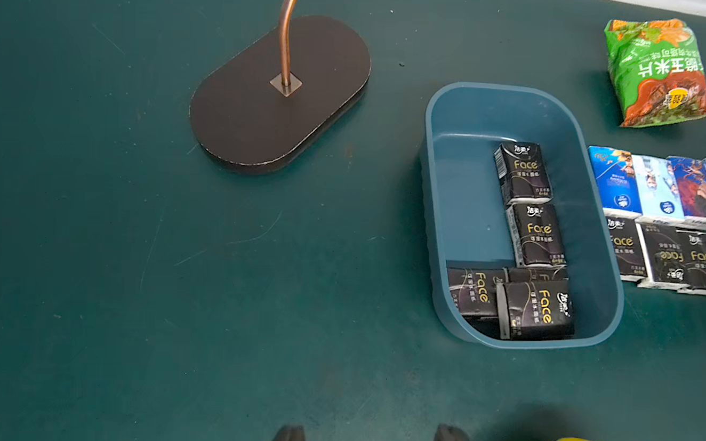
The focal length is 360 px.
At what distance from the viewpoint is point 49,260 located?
0.320m

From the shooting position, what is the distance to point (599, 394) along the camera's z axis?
314 millimetres

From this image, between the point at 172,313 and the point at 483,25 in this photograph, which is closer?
the point at 172,313

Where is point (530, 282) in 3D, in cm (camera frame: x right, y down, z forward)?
(15.6, 5.2, 30.2)

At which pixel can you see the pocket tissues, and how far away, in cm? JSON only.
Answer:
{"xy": [525, 174], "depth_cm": 37.2}

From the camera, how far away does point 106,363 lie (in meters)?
0.293

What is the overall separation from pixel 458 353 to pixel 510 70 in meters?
0.343

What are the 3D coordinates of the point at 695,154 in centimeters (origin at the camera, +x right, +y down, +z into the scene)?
(43.6, -7.7, 43.6)

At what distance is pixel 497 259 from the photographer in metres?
0.355

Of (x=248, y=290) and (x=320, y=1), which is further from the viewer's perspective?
(x=320, y=1)

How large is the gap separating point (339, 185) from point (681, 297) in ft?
1.251

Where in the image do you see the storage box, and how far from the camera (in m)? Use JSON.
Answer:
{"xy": [464, 185], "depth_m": 0.385}

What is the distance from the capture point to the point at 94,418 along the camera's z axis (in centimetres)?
27.7

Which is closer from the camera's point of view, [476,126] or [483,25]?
[476,126]

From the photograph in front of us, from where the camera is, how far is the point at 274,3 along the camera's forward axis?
461 millimetres

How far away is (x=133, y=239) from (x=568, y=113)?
0.432 metres

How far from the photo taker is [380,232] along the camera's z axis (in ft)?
1.173

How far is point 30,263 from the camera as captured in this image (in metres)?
0.318

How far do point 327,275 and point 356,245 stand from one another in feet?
0.133
